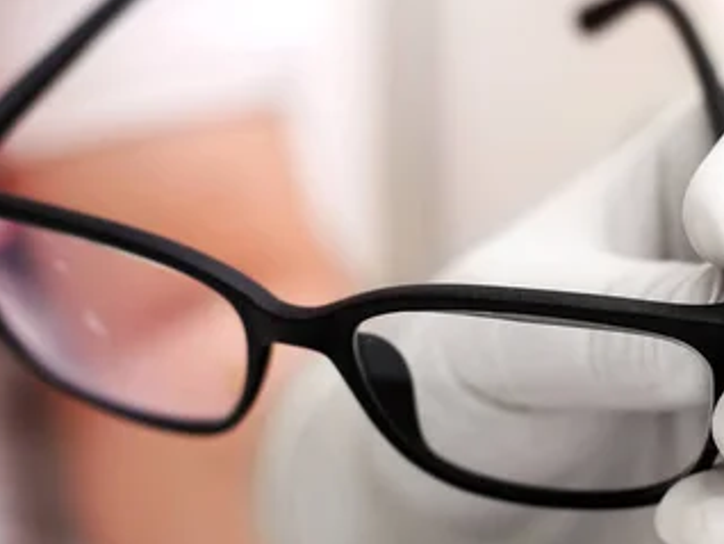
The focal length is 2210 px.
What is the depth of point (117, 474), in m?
0.49
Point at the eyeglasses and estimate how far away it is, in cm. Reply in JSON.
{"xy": [351, 333], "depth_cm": 32.9}
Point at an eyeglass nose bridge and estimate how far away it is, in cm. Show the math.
Location: (303, 328)
Opposite edges: (249, 319), (351, 335)
Span in pixels = sqrt((351 - 249)**2 + (335 - 319)**2) = 103 px
Actual span ~ 1.6 cm
Distance from the camera = focal length * actual span / span in pixels = 2210 * 1.6 / 103 = 34.3 cm
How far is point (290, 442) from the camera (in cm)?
42.3
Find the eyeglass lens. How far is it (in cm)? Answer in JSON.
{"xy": [112, 322], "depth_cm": 40.3}
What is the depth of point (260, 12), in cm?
51.0
